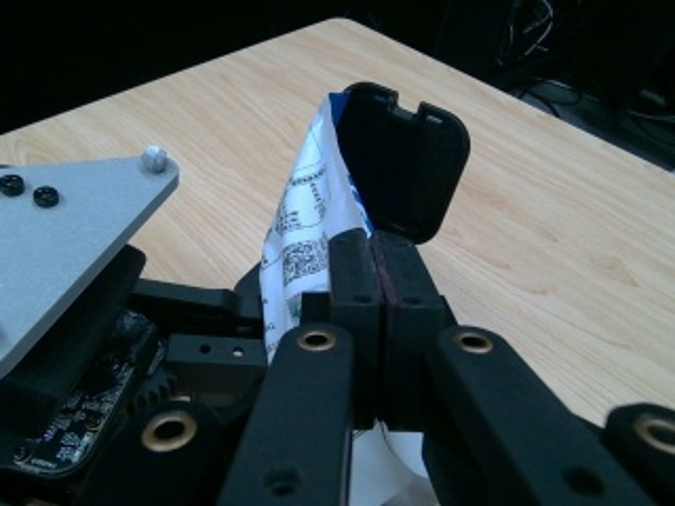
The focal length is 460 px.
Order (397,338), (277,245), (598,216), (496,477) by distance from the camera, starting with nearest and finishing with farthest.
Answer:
(496,477) < (397,338) < (277,245) < (598,216)

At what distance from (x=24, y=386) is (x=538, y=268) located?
0.352 metres

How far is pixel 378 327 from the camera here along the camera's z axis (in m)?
0.080

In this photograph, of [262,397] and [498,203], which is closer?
[262,397]

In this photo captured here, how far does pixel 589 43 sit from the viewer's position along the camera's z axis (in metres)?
1.610

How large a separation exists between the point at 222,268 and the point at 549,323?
244 mm

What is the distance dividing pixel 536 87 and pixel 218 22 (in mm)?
1334

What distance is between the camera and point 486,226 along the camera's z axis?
395 mm

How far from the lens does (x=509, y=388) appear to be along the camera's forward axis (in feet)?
0.200

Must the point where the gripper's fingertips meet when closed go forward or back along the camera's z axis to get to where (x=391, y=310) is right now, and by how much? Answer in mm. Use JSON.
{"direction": "back", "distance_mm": 33}

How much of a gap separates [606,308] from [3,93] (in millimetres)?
929

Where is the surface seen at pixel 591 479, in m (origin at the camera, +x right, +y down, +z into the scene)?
(0.026, 0.024, 0.048)

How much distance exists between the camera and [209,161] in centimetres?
43.0

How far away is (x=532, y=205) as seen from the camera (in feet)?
1.367

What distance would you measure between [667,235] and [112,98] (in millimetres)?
561

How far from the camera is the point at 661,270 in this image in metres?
0.373

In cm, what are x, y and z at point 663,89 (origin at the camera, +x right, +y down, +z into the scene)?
(121.0, -60.8, 170.9)

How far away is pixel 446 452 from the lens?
0.234 feet

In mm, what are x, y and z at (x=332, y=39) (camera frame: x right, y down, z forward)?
(-7, -287, 613)

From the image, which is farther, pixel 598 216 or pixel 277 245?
pixel 598 216

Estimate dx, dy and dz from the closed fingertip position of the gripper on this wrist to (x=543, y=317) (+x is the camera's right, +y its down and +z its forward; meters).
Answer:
(0.143, 0.041, 0.224)

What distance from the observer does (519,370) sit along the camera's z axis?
65 mm

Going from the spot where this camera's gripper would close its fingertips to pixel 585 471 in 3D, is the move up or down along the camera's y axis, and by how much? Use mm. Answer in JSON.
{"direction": "down", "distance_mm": 16}

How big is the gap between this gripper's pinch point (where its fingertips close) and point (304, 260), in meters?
0.034

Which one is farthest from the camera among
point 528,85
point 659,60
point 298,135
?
point 528,85

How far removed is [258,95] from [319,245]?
41.6 cm

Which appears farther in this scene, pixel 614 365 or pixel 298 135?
pixel 298 135
